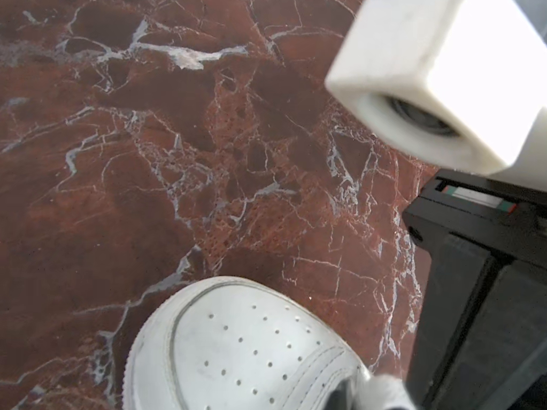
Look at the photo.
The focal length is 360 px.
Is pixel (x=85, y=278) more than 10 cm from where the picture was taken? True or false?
true

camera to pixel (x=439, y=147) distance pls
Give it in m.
Its depth is about 0.06 m.

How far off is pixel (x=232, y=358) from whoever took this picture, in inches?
About 6 in from the camera.

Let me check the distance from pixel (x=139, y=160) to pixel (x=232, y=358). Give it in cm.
approx 14 cm

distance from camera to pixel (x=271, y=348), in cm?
16 cm.

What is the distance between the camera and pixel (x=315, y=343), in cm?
That's 16 cm.

